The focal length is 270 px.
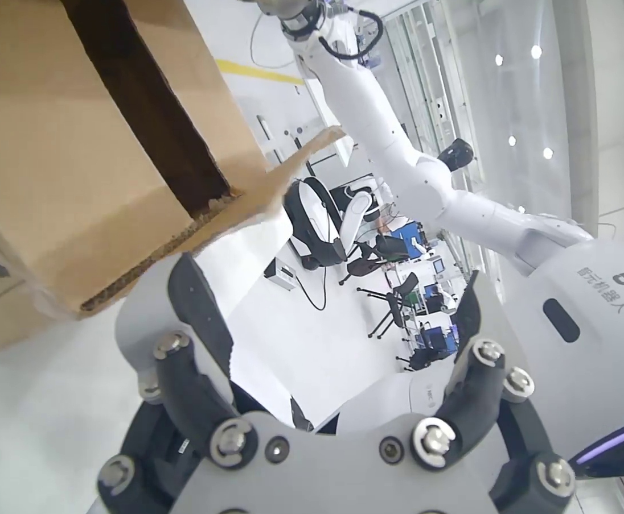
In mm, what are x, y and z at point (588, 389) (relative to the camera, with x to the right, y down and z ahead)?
(303, 147, 253)

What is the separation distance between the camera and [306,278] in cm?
219.5

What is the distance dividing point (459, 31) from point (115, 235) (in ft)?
25.214

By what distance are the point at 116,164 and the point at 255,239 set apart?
434mm

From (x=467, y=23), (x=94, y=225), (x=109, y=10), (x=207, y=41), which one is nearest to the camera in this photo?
(x=94, y=225)

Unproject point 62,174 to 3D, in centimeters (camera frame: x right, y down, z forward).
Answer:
(-13.2, -4.3, 14.7)

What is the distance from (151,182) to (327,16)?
33.8cm

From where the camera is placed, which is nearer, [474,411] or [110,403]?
[474,411]

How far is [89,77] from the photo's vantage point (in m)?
0.174

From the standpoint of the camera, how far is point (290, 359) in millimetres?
1672

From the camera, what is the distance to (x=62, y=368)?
0.248 metres

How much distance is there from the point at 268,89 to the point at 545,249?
298.5 cm

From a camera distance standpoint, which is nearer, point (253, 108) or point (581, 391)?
point (581, 391)

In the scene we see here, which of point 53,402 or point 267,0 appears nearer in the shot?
point 53,402

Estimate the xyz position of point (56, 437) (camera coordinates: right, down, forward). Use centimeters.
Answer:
(-21.6, 15.2, 22.7)

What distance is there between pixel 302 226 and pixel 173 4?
5.573 ft

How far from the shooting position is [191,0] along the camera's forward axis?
6.348 ft

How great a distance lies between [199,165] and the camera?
287mm

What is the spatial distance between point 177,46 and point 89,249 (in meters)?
0.254

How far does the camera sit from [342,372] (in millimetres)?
2280

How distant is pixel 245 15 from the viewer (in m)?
2.848

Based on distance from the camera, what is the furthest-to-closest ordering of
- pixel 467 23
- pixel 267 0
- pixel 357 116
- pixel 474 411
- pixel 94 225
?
pixel 467 23
pixel 357 116
pixel 267 0
pixel 94 225
pixel 474 411

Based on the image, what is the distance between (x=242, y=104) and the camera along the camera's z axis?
7.116 feet
